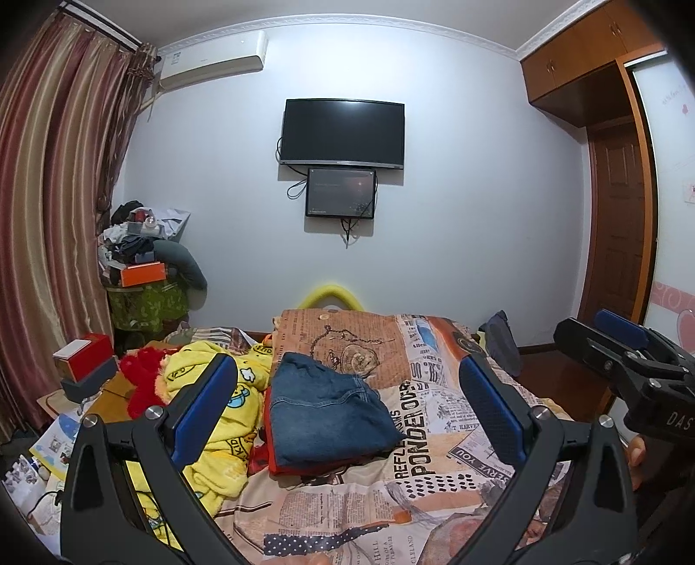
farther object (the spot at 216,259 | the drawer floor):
not in this picture
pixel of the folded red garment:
304,471
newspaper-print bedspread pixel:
435,439
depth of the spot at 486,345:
1.6 meters
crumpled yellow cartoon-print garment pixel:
226,439
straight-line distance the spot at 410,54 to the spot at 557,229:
1.7 meters
